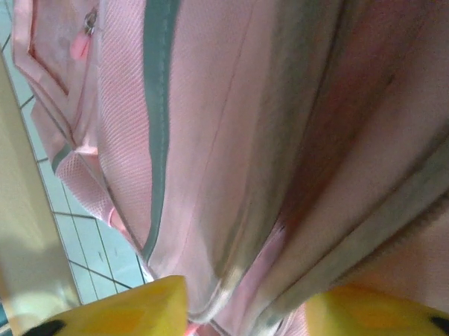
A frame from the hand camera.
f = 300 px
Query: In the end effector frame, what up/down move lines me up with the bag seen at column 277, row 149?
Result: up: 4.1 centimeters
